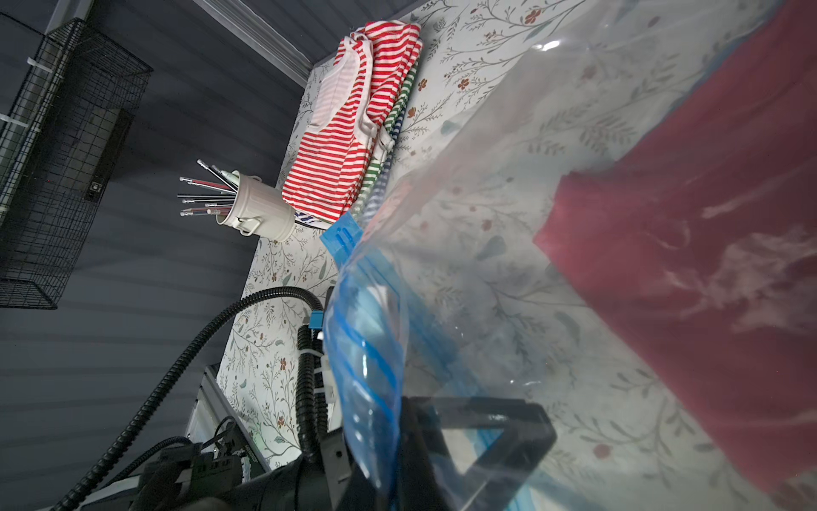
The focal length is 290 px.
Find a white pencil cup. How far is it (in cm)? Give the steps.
Position in the image: (262, 215)
Edge pixels: (248, 236), (273, 187)
Apparent span = sqrt((273 - 248)^2 + (236 - 187)^2) = 55 px
Real span: about 9.2 cm
Depth = focal length * real span / apparent span = 290 * 9.2 / 55 = 48.5 cm
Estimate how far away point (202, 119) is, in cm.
60.1
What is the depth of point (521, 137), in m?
0.283
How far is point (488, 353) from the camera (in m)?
0.251
